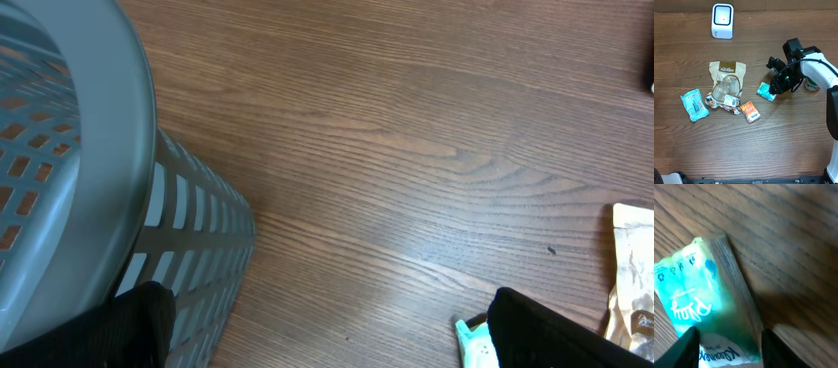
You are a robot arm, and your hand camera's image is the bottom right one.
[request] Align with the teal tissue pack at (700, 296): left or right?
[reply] Left.
